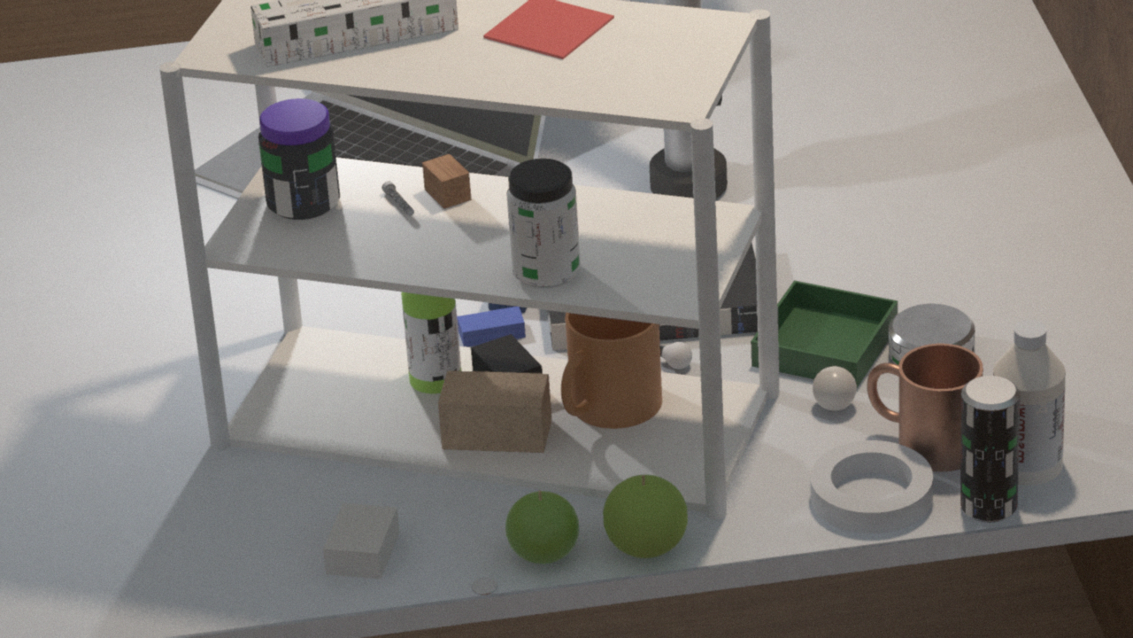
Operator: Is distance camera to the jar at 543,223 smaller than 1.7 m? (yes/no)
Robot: No
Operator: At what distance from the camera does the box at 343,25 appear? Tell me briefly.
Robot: Looks like 3.17 m.
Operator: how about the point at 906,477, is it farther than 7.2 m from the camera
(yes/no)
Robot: No
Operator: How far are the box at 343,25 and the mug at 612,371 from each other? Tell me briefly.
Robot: The distance is about 0.44 m.
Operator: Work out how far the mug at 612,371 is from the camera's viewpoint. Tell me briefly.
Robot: Around 3.34 m.
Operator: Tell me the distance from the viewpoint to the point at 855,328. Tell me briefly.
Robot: Its depth is about 3.51 m.
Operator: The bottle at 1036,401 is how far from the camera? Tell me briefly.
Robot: 3.23 m from the camera.
